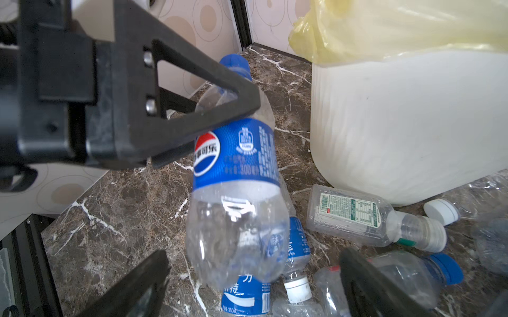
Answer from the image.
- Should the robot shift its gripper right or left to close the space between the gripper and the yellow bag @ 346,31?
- Right
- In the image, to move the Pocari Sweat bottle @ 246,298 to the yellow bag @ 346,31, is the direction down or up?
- Up
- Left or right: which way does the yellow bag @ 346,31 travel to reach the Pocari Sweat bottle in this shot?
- Left
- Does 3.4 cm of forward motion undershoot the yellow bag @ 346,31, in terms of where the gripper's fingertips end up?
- Yes
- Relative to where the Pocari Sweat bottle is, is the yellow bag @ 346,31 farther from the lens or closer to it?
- Closer
